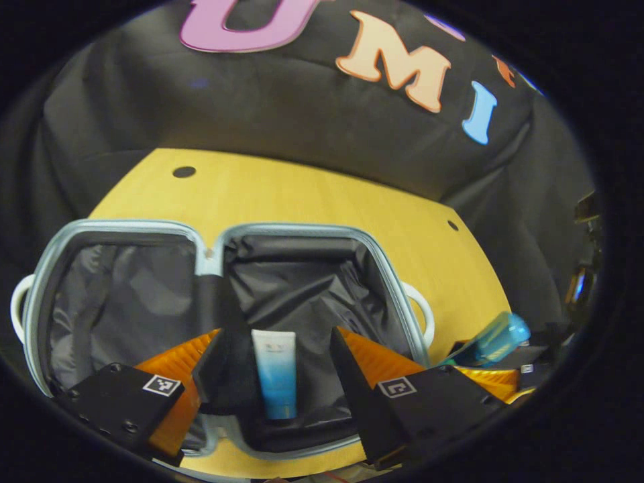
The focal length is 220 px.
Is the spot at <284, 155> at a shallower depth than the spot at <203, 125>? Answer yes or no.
No
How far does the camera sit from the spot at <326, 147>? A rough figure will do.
Approx. 518 mm
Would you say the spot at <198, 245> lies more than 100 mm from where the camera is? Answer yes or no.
Yes
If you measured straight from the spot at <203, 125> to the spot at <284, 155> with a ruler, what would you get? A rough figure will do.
Approx. 228 mm
